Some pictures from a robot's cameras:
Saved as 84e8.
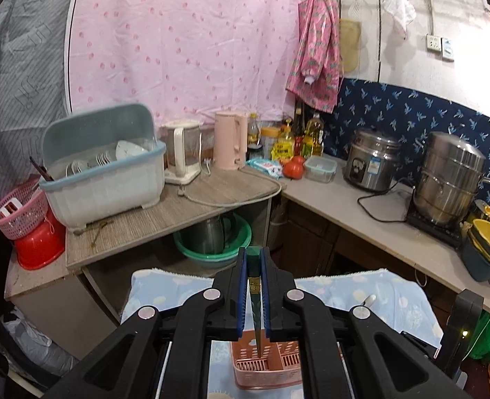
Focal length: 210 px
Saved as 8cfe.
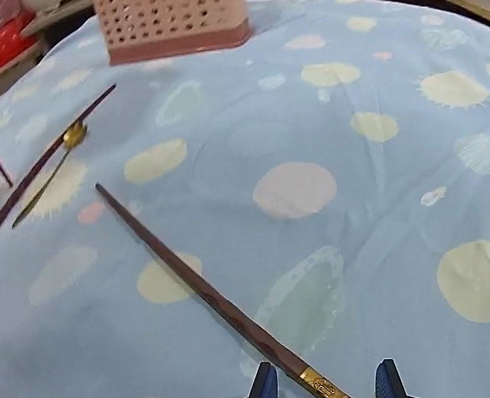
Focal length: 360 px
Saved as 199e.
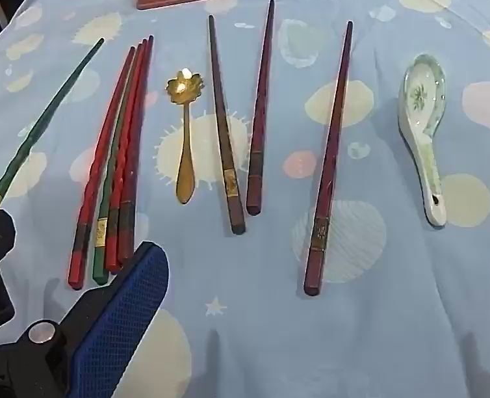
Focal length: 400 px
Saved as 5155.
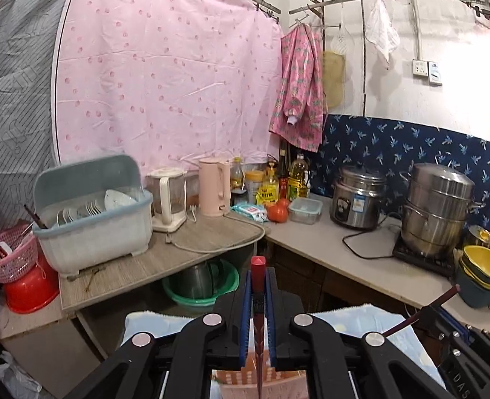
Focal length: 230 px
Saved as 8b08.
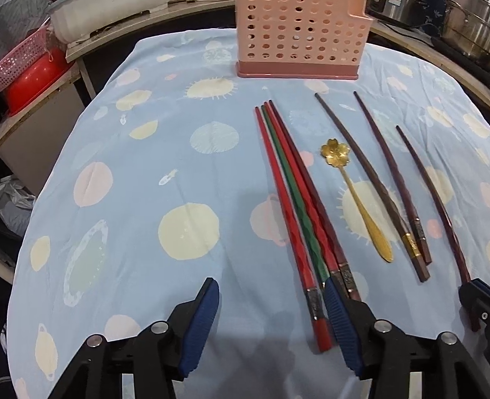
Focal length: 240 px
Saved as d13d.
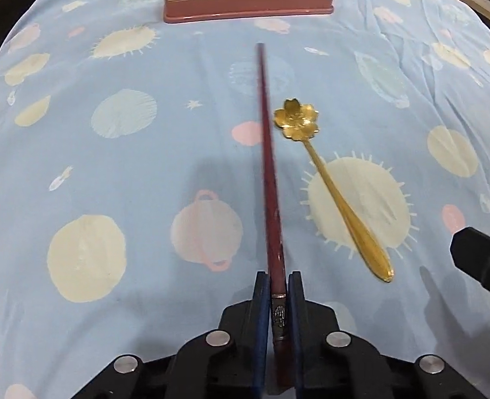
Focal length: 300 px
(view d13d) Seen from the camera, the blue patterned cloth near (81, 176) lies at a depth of 6.2 in.
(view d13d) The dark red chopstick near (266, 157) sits 6.6 in from the camera.
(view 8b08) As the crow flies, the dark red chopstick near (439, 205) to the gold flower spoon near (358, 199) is 3.7 in.
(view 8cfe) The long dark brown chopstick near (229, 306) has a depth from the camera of 6.3 in.
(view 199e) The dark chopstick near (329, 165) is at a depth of 8.8 in.
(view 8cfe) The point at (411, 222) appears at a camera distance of 6.9 in.
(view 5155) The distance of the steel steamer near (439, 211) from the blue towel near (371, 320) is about 17.5 in.
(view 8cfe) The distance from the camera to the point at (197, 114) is 11.6 in.
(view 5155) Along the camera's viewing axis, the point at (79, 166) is 23.7 in out.
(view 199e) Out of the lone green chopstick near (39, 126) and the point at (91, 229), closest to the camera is the point at (91, 229).
